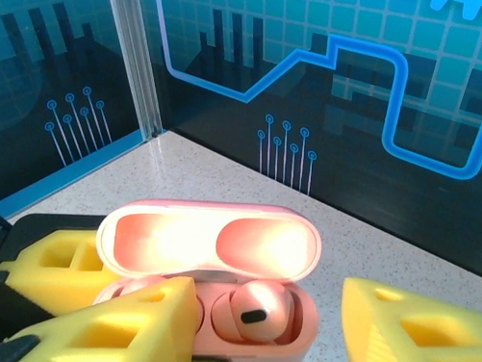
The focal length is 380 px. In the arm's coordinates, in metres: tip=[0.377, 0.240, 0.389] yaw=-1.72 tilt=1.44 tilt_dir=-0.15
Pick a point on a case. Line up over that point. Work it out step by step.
Case: pixel (284, 361)
Spot straight below the gripper: (268, 304)
Error right in the image: about 0.004 m
Error up in the image: about -0.007 m
Image right, in the arm's axes = (cos(yaw), sin(yaw)) = (cos(-1.72), sin(-1.72)) = (-0.149, -0.989)
Image up, in the arm's axes = (-sin(yaw), cos(yaw)) = (0.989, -0.149)
Move = error right * image right + error up * image up = 0.004 * (-0.149, -0.989) + (-0.007) * (0.989, -0.149) = (-0.008, -0.003) m
New position = tip + move = (0.377, 0.240) + (-0.008, -0.003) = (0.369, 0.237) m
Distance to move = sqrt((-0.008)^2 + (-0.003)^2) = 0.009 m
Lined up to begin with (within 0.02 m)? 0.009 < 0.02, so yes
